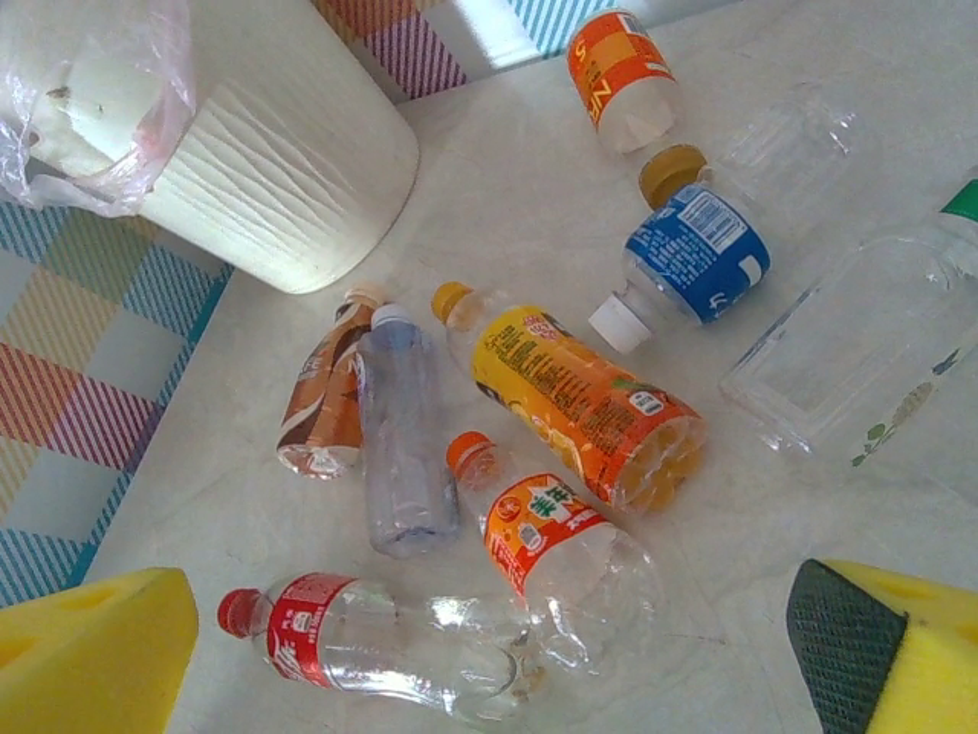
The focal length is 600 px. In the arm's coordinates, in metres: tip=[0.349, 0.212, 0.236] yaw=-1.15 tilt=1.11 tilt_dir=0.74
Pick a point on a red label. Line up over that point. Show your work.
Red label: pixel (303, 627)
Where the gripper would land: (774, 685)
Error right in the picture ≈ -0.228 m
Error up in the picture ≈ 0.036 m
Picture right, in the arm's axes = (cos(yaw), sin(yaw)) = (cos(-1.15), sin(-1.15)) = (0.408, -0.913)
Picture up, in the arm's axes = (-sin(yaw), cos(yaw)) = (0.913, 0.408)
Move = error right × picture right + error up × picture up = -0.228 × (0.408, -0.913) + 0.036 × (0.913, 0.408) = (-0.060, 0.223) m
Target = tip + move = (0.349, 0.212) + (-0.060, 0.223) = (0.289, 0.435) m
Length of the move = √((-0.060)² + 0.223²) = 0.231 m
Already lined up (within 0.02 m)? 0.231 ≥ 0.02, so no
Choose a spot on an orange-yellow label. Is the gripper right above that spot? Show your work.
Orange-yellow label: pixel (589, 405)
Where the gripper would land: (774, 685)
Error right in the picture ≈ -0.044 m
Error up in the picture ≈ 0.119 m
Picture right, in the arm's axes = (cos(yaw), sin(yaw)) = (cos(-1.15), sin(-1.15)) = (0.408, -0.913)
Picture up, in the arm's axes = (-sin(yaw), cos(yaw)) = (0.913, 0.408)
Move = error right × picture right + error up × picture up = -0.044 × (0.408, -0.913) + 0.119 × (0.913, 0.408) = (0.091, 0.089) m
Target = tip + move = (0.349, 0.212) + (0.091, 0.089) = (0.440, 0.301) m
Length of the move = √(0.091² + 0.089²) = 0.127 m
Lined up (within 0.02 m)? 0.127 ≥ 0.02, so no
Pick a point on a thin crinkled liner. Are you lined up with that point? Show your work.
Thin crinkled liner: pixel (95, 92)
Where the gripper would land: (774, 685)
Error right in the picture ≈ -0.254 m
Error up in the picture ≈ 0.309 m
Picture right, in the arm's axes = (cos(yaw), sin(yaw)) = (cos(-1.15), sin(-1.15)) = (0.408, -0.913)
Picture up, in the arm's axes = (-sin(yaw), cos(yaw)) = (0.913, 0.408)
Move = error right × picture right + error up × picture up = -0.254 × (0.408, -0.913) + 0.309 × (0.913, 0.408) = (0.178, 0.358) m
Target = tip + move = (0.349, 0.212) + (0.178, 0.358) = (0.527, 0.570) m
Length of the move = √(0.178² + 0.358²) = 0.400 m
Lined up (within 0.02 m)? 0.400 ≥ 0.02, so no
